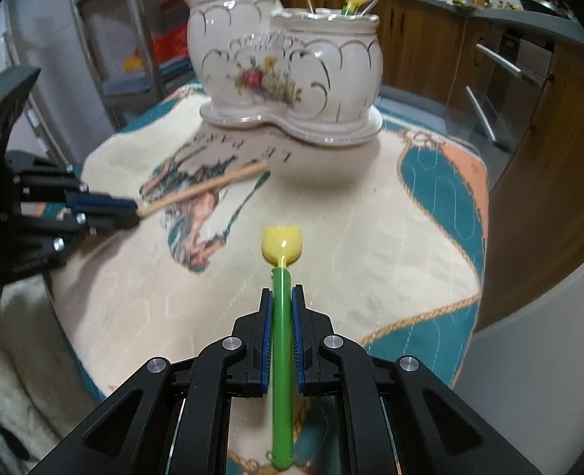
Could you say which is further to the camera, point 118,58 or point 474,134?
point 474,134

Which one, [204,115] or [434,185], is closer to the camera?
[434,185]

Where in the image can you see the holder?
[287, 67]

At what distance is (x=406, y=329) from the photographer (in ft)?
0.382

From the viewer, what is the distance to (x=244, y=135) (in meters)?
0.224

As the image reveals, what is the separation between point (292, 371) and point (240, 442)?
48 millimetres

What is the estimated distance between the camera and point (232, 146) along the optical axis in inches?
8.41

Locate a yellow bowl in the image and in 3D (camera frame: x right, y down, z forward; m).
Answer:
(282, 246), at (-0.006, 0.006, 0.147)

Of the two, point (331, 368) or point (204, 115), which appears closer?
point (331, 368)

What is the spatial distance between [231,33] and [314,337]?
0.205 metres

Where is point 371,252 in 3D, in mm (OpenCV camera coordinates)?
(49, 9, 146)

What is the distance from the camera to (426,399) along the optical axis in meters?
0.055

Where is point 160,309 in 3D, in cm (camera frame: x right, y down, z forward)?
(-7.8, 4.3, 12.7)

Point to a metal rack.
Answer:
(96, 32)

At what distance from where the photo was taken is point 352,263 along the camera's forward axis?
142mm

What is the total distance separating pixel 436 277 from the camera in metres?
0.133

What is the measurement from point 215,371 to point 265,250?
9.1 cm

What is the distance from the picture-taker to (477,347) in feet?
0.730

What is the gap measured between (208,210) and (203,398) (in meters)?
0.138

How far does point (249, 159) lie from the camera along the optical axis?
0.202m

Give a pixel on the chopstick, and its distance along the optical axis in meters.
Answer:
(207, 187), 0.182 meters
